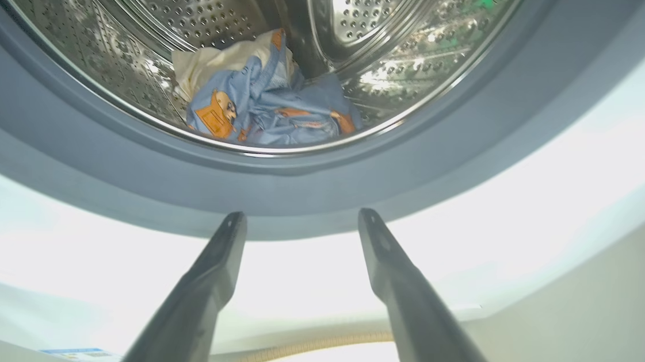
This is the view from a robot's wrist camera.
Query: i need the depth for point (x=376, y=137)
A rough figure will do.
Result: 0.21 meters
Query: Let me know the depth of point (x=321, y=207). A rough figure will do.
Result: 0.18 meters
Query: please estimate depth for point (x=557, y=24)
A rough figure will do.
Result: 0.13 meters
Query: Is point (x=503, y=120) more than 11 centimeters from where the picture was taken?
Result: yes
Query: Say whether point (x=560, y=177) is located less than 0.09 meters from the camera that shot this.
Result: no
